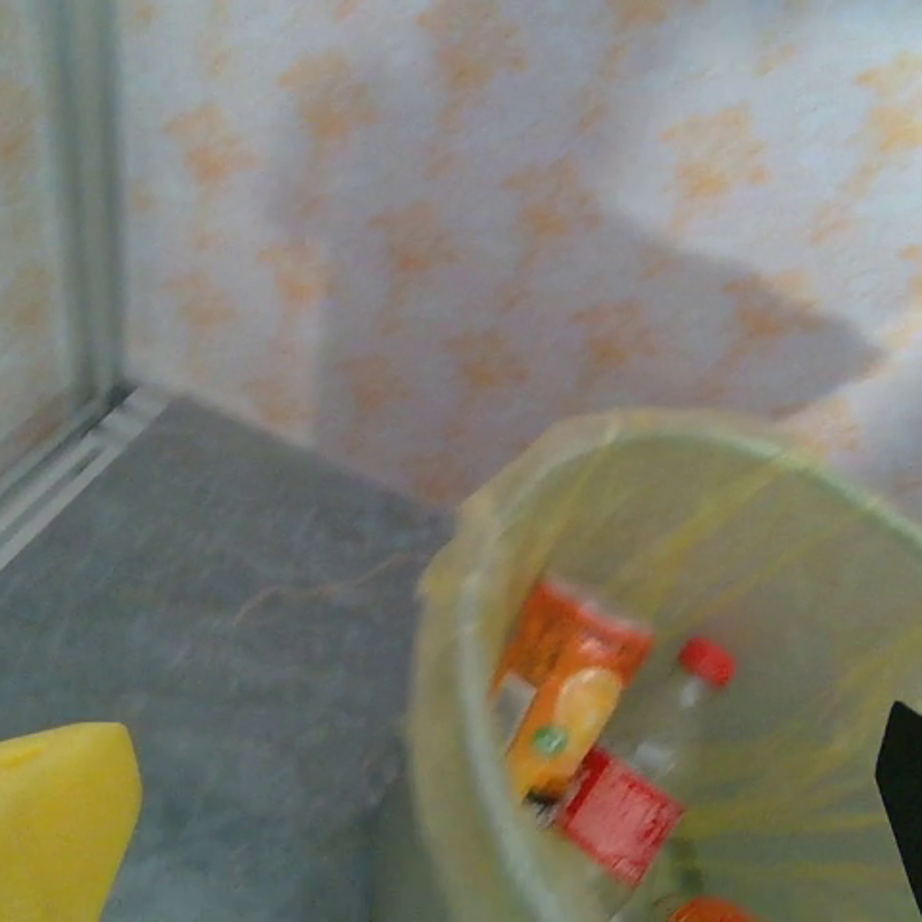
sideways move to the orange-labelled bottle near (552, 715):
right by 22mm
the red-capped bottle near (703, 665) forward offset from the gripper tips along the gripper's pointing direction:
257mm
forward gap from the jaw tips along the gripper's pointing direction to the orange-labelled bottle near (552, 715):
191mm
TCP lateral offset to the red-capped bottle near (703, 665):
right by 109mm
